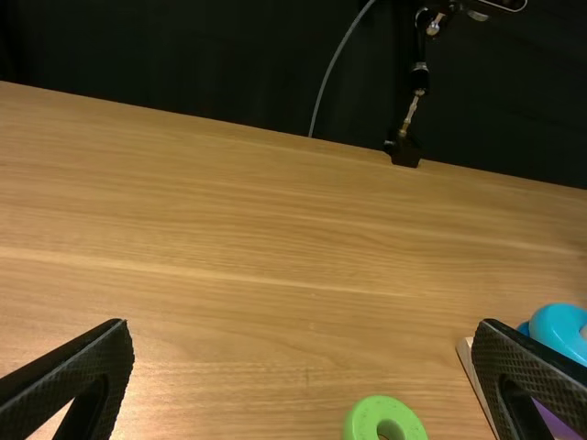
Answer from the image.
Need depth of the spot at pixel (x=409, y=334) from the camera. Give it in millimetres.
Roughly 302 mm
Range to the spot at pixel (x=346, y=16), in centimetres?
Roughly 59.1 cm
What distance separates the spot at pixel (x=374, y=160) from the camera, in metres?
Roughly 0.593 m
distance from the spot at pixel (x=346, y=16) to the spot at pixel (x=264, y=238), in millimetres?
Roughly 437 mm
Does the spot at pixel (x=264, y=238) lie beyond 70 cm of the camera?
No
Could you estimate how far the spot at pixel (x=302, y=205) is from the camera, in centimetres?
Roughly 43.1 cm
